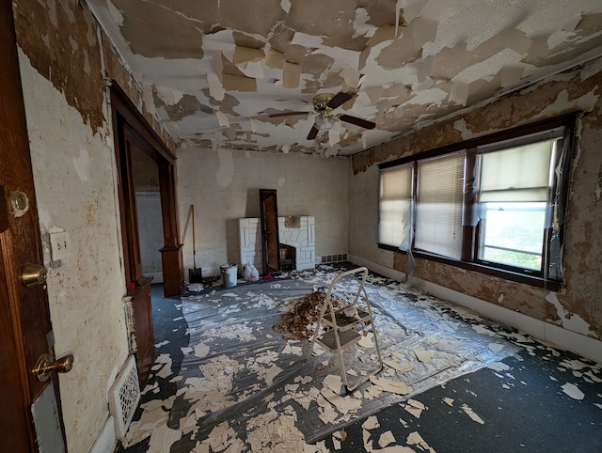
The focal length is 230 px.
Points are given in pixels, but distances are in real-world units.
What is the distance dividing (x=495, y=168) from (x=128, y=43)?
3.64 meters

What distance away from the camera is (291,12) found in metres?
1.39

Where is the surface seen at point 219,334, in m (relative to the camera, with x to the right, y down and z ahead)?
(-0.88, 1.17, 2.48)

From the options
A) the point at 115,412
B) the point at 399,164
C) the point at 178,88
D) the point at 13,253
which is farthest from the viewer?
the point at 399,164

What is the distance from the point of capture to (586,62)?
1.93m

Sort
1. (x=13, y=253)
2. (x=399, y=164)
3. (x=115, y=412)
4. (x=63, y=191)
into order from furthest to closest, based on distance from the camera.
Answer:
1. (x=399, y=164)
2. (x=115, y=412)
3. (x=63, y=191)
4. (x=13, y=253)

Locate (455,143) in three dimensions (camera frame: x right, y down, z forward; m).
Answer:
(2.01, -1.08, 2.97)

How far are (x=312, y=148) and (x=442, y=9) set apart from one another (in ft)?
10.5

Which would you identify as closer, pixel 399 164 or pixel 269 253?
pixel 399 164

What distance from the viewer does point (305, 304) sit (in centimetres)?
300

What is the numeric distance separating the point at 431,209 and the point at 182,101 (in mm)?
3505

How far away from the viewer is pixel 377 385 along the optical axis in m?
1.76

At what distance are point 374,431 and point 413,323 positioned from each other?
1.46 meters

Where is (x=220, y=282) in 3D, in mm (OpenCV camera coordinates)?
(-1460, 1016, 4156)

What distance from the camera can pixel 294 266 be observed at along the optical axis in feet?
15.9

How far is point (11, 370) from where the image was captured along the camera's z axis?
0.55m

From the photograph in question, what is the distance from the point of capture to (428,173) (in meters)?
3.39

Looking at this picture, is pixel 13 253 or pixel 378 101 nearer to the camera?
pixel 13 253

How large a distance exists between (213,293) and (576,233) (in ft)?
14.1

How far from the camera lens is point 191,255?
4.32 meters

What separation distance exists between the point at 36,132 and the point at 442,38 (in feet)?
7.81

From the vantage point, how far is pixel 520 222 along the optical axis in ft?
8.04

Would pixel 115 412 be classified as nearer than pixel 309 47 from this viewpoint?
Yes
